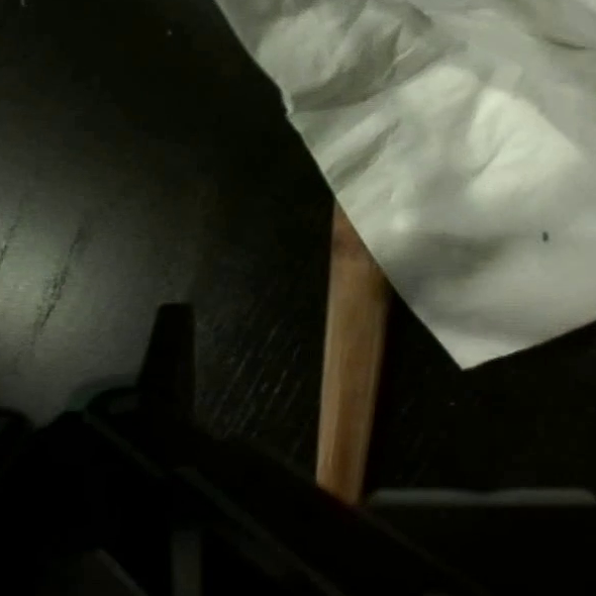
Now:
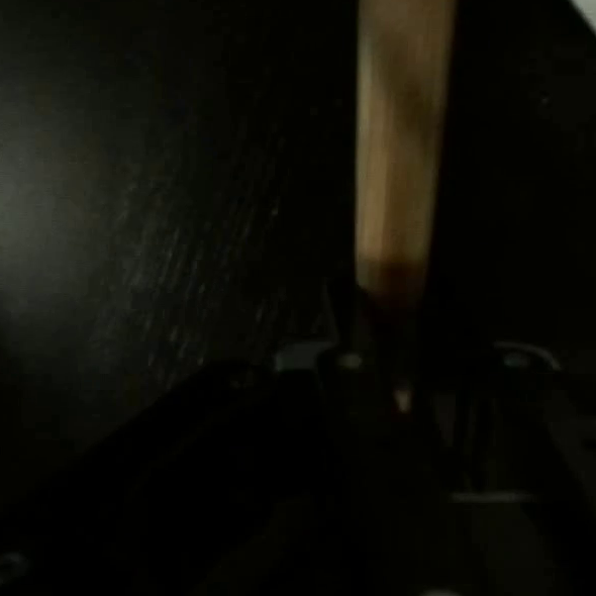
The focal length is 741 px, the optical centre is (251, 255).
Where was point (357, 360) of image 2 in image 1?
on the gripper
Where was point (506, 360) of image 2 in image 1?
on the gripper
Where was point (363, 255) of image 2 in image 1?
moved
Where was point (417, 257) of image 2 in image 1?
moved
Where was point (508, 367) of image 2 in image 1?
on the gripper
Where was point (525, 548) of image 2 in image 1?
on the gripper
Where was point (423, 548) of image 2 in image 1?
on the gripper
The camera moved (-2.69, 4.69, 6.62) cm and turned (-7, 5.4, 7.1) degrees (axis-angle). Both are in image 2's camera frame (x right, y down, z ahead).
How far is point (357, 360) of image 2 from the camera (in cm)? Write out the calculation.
Match in image 1: it moves with the camera, so can't triangulate
Estimated depth ≈ 12.7 cm
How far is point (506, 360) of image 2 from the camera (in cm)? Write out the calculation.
Match in image 1: it moves with the camera, so can't triangulate
Estimated depth ≈ 12.7 cm
